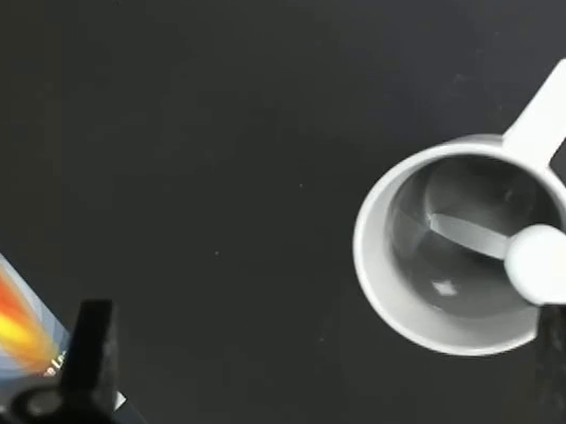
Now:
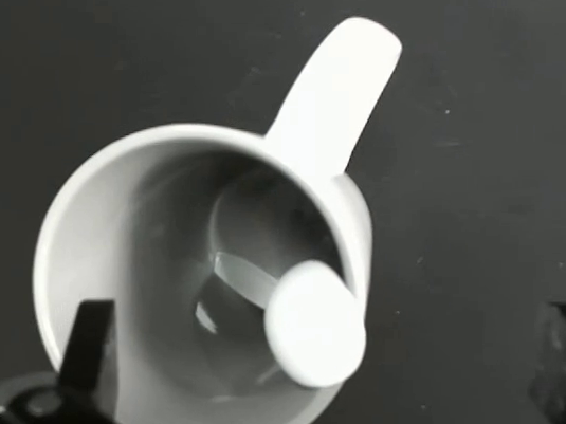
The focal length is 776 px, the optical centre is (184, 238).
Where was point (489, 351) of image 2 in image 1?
out of view
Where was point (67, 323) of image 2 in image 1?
[370, 269]
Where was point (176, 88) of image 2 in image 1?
[395, 91]
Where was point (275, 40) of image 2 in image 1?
[476, 53]
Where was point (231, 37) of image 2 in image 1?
[440, 52]
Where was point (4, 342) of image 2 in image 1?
[255, 286]
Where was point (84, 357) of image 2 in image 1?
on the gripper
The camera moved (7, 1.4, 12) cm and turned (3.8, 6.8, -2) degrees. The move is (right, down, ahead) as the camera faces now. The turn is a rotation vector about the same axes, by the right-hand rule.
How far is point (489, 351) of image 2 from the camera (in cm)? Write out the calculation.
Same point in image 1: out of view, so can't triangulate
Depth ≈ 30.0 cm
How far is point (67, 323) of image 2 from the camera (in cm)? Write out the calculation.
Same point in image 1: (370, 269)
Lens distortion: small
Without the rotation = (370, 269) rotated by (-3.8, -6.8, 2) degrees = (273, 324)
Shift in x = 273 - 67 = 206 px
Pixels from centre = 273 - 184 = 89 px
Depth = (focal length * move right - pixels from centre * move ahead) / shift = (776 * 7 - 89 * 12) / 206 = (5432 - 1068) / 206 = 4364 / 206 = 21.2 cm
